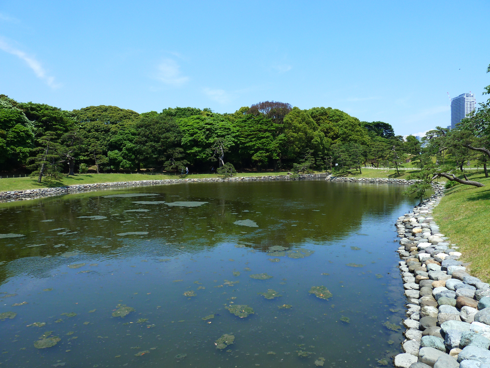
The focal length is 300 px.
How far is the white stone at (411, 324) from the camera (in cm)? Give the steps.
Edges: (402, 322), (419, 325)
Real span ≈ 36.9 cm
Span in the image = √((419 - 402)² + (325 - 322)²) = 17 px
Distance from the camera = focal length · real span / span in the image = 300 · 36.9 / 17 = 651.2 cm
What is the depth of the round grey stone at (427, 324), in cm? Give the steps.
Edges: (419, 325), (437, 319)
Real span ≈ 41.1 cm
Span in the image = √((437 - 419)² + (325 - 319)²) = 19 px
Distance from the camera = focal length · real span / span in the image = 300 · 41.1 / 19 = 648.9 cm
